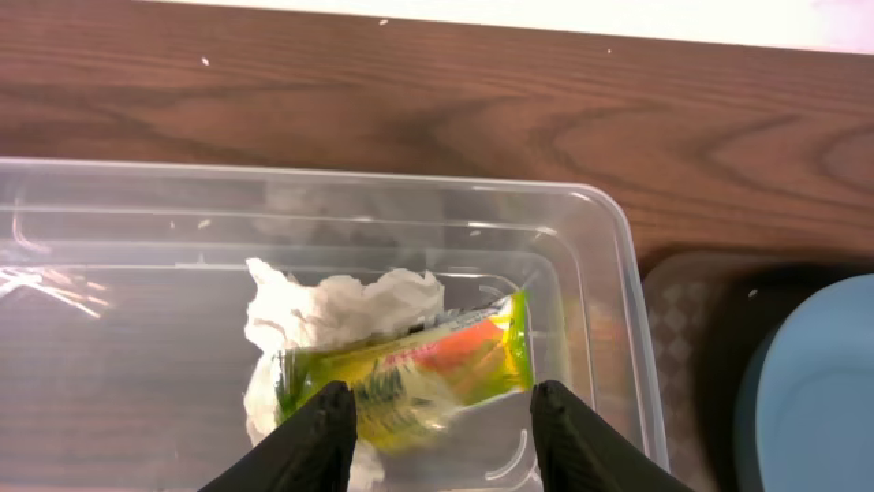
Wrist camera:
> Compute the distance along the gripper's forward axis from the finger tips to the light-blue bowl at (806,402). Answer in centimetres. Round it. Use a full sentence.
The along-axis distance from the fingertips to the light-blue bowl at (806,402) works out to 12 centimetres.
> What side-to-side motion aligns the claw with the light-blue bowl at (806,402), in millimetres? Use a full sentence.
The horizontal offset in the image from the tool tip to the light-blue bowl at (806,402) is 215 millimetres to the right.
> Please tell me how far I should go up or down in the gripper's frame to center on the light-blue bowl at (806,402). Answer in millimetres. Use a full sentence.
The up/down offset of the light-blue bowl at (806,402) from the tool axis, in the gripper's own frame, is 122 millimetres down.
